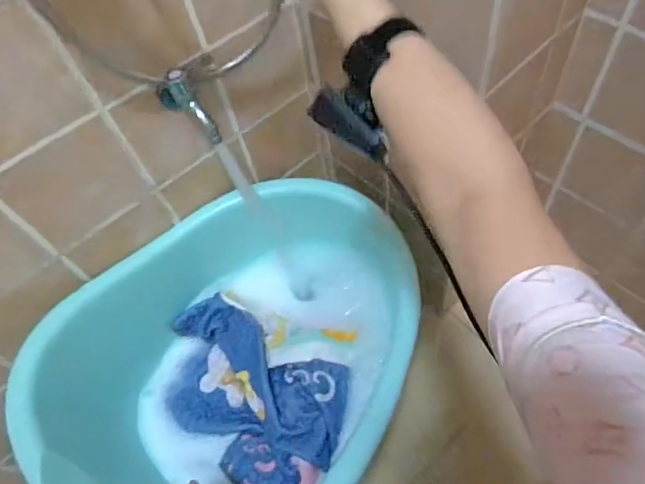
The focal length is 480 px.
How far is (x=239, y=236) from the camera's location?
2.830 ft

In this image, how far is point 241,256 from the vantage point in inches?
34.97

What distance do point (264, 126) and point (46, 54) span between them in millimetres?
375

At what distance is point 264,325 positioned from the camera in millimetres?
873

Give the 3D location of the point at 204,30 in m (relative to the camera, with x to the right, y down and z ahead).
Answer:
(-0.148, -0.269, 0.617)

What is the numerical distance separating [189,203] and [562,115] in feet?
2.018

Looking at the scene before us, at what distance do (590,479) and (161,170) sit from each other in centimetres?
64.6

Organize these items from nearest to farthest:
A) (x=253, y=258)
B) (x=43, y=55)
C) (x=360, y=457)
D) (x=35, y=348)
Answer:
(x=43, y=55) < (x=360, y=457) < (x=35, y=348) < (x=253, y=258)

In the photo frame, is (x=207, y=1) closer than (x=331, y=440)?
Yes

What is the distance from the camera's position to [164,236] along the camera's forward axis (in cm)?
76.1

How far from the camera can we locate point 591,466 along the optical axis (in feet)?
0.625

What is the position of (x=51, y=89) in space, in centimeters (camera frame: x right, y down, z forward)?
(-29.1, -16.6, 53.9)

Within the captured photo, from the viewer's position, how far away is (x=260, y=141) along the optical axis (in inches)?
33.38

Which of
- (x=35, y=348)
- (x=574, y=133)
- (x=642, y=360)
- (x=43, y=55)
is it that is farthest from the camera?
(x=574, y=133)

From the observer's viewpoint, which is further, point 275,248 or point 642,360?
point 275,248

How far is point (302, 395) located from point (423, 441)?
0.285 meters

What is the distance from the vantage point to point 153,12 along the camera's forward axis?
55.9cm

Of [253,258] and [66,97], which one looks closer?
[66,97]

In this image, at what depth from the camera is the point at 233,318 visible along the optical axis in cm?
84.0

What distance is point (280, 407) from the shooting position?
71.9 centimetres

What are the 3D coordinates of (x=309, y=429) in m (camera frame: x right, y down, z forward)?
(-0.017, 0.278, 0.718)

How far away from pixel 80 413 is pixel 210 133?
440 mm

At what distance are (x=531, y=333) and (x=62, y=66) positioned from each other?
21.21 inches
